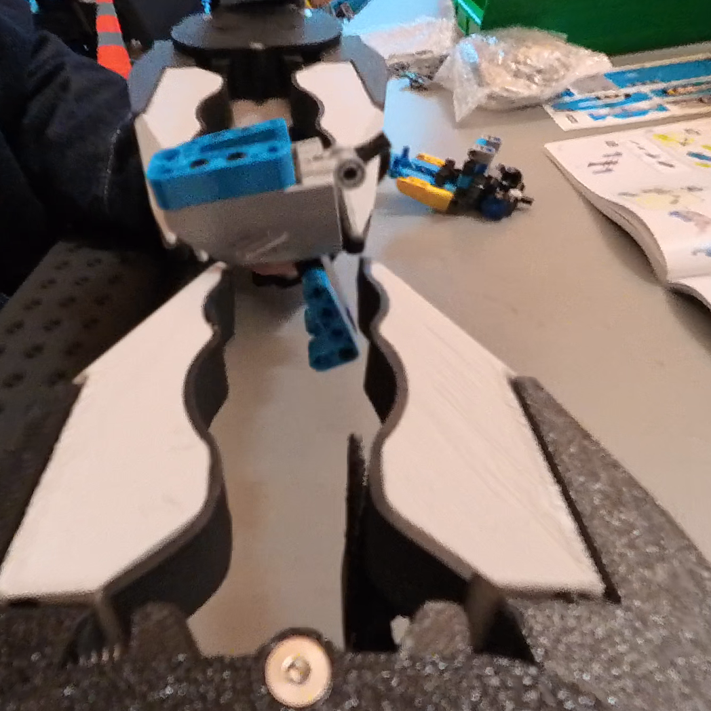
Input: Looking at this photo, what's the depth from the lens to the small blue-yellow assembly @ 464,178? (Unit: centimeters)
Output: 35.0 centimeters
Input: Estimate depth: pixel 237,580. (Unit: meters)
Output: 0.197 meters
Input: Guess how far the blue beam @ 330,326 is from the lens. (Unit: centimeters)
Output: 15.1 centimeters
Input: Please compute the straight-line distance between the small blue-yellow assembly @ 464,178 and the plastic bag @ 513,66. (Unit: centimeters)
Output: 18.8 centimeters
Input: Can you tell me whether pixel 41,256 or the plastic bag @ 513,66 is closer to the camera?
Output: pixel 41,256
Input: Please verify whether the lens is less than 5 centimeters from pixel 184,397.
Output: no
